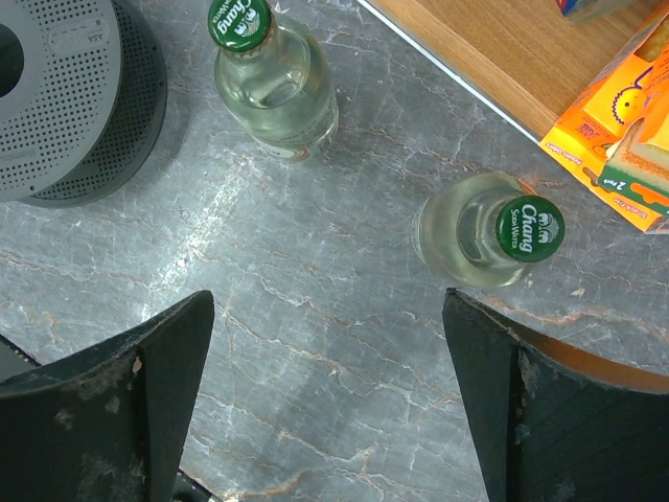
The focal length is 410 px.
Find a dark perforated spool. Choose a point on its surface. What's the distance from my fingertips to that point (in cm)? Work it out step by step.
Where the fingertips would meet: at (326, 301), depth ~ 14.9 cm
Dark perforated spool: at (121, 151), depth ~ 34.0 cm
Forward = object depth - fingertip depth = 34.0 - 14.9 = 19.1 cm
Right of the fingertips ~ -17.5 cm
Down from the fingertips ~ -10.2 cm
Straight-line distance = sqrt(forward**2 + right**2 + down**2) = sqrt(19.1**2 + (-17.5)**2 + (-10.2)**2) = 27.8 cm
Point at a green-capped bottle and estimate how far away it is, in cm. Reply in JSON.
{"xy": [275, 86], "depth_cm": 20.2}
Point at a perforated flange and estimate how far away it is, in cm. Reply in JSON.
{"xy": [61, 44], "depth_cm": 27.9}
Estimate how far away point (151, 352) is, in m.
0.099
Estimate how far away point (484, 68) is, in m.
0.311
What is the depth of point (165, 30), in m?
0.341
